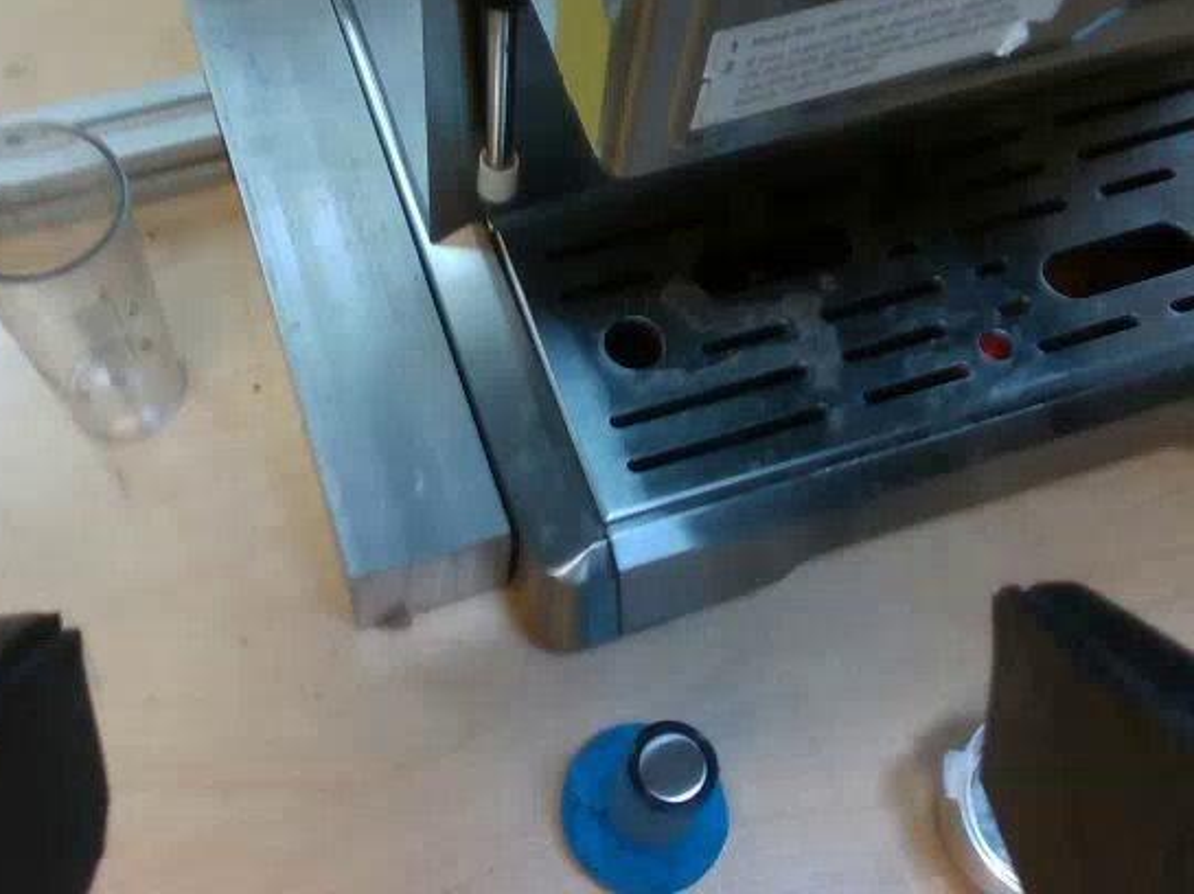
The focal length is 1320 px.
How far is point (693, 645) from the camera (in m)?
0.44
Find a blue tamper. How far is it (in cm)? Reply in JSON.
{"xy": [647, 807], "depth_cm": 35.3}
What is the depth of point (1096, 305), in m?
0.43
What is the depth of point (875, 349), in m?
0.42
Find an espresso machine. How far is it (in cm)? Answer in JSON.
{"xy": [822, 391], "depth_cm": 41.5}
